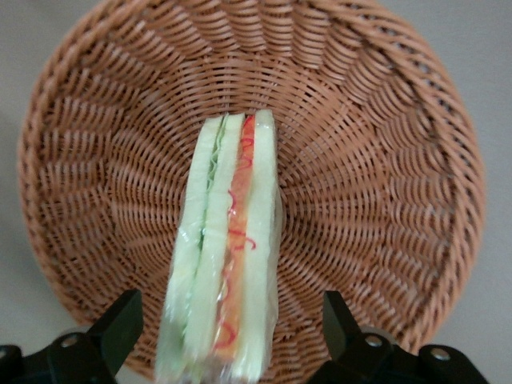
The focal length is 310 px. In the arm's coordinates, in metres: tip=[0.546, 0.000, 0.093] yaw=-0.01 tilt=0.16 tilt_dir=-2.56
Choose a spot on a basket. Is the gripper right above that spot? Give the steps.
Basket: pixel (384, 160)
Where the gripper would land: (235, 295)
Offset right in the image ≈ 0.091 m
Offset up in the image ≈ 0.060 m
Image right, in the arm's axes = (cos(yaw), sin(yaw)) = (cos(-0.01), sin(-0.01)) = (1.000, -0.010)
Image up, in the arm's axes = (-sin(yaw), cos(yaw)) = (0.010, 1.000)
Move = offset right × image right + offset up × image up = 0.091 × (1.000, -0.010) + 0.060 × (0.010, 1.000) = (0.092, 0.059) m
Target = tip + move = (0.546, 0.000) + (0.092, 0.059) = (0.638, 0.059) m
Distance to move = √(0.092² + 0.059²) = 0.109 m
Lined up (within 0.02 m)? 0.109 ≥ 0.02, so no
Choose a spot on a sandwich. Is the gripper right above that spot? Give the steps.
Sandwich: pixel (229, 255)
Where the gripper would land: (235, 295)
Offset right in the image ≈ -0.001 m
Offset up in the image ≈ 0.025 m
Image right, in the arm's axes = (cos(yaw), sin(yaw)) = (cos(-0.01), sin(-0.01)) = (1.000, -0.010)
Image up, in the arm's axes = (-sin(yaw), cos(yaw)) = (0.010, 1.000)
Move = offset right × image right + offset up × image up = -0.001 × (1.000, -0.010) + 0.025 × (0.010, 1.000) = (-0.001, 0.025) m
Target = tip + move = (0.546, 0.000) + (-0.001, 0.025) = (0.545, 0.025) m
Distance to move = √((-0.001)² + 0.025²) = 0.025 m
Lined up (within 0.02 m)? 0.025 ≥ 0.02, so no
